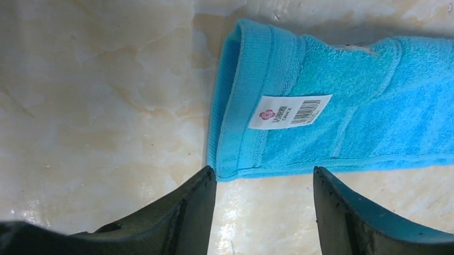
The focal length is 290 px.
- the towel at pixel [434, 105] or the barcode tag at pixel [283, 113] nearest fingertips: barcode tag
